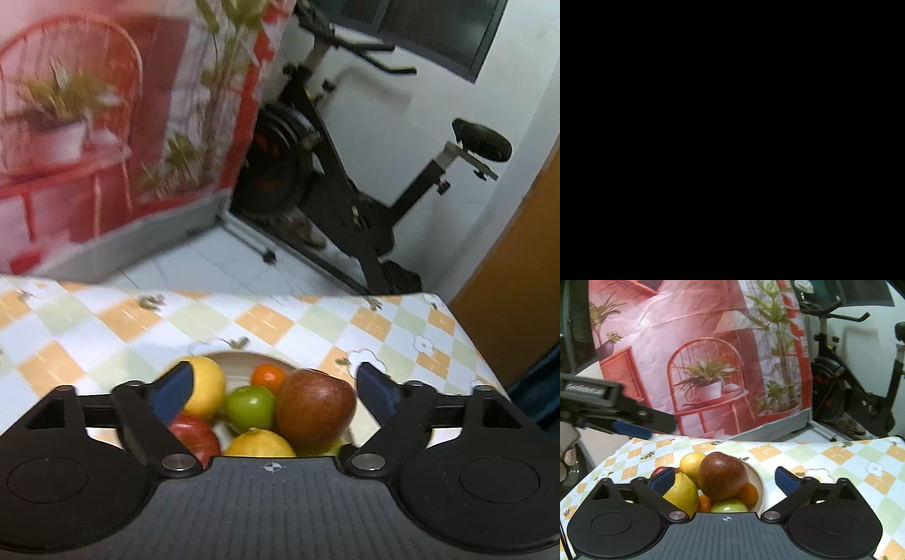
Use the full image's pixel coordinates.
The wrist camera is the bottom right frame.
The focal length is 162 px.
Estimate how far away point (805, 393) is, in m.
1.00
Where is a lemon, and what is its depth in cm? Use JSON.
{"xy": [683, 493], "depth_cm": 18.0}
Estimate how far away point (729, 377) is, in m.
0.83
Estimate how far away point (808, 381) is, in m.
0.97
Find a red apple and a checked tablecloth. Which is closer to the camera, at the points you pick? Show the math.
Red apple: at (723, 478), depth ≈ 17.4 cm
Checked tablecloth: at (840, 456), depth ≈ 24.6 cm
Comparison: 17.4 < 24.6
Closer: red apple
